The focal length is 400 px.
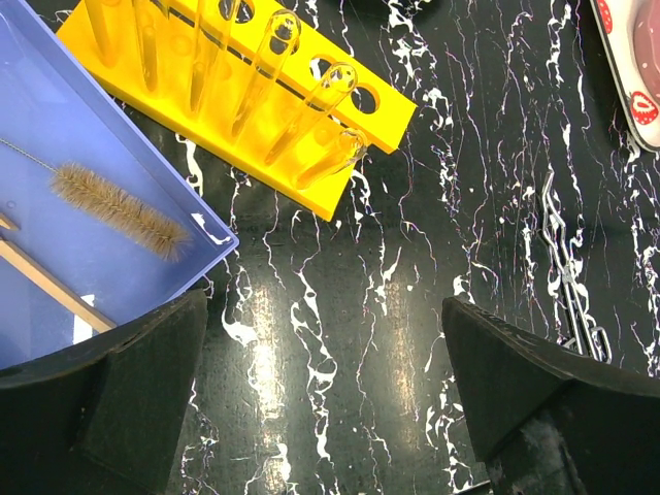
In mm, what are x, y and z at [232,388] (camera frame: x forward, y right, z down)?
(305, -75, 104)

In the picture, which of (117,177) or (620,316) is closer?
(117,177)

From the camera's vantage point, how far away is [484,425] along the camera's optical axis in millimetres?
110

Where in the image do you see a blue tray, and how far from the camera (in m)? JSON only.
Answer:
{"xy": [63, 113], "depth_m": 0.273}

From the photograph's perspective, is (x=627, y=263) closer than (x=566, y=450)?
No

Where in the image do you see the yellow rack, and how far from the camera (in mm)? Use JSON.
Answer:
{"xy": [383, 126], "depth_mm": 268}

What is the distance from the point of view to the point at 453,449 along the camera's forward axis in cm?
37.7

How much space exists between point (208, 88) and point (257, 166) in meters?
0.07

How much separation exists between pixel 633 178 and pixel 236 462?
1.880 ft

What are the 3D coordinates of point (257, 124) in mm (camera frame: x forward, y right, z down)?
(314, -58, -100)

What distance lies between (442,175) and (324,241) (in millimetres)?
145

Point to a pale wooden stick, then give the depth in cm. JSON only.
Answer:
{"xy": [52, 282], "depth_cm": 25.5}

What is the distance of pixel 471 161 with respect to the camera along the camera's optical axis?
41.5cm

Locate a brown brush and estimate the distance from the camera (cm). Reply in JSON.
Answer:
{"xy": [119, 206], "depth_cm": 27.5}

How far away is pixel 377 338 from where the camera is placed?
1.168 feet

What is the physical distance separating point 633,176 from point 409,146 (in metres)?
0.34

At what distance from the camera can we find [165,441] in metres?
0.11

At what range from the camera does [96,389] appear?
78mm

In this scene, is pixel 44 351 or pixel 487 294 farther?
pixel 487 294

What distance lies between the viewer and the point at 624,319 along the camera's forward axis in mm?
487

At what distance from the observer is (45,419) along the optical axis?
6.4 cm
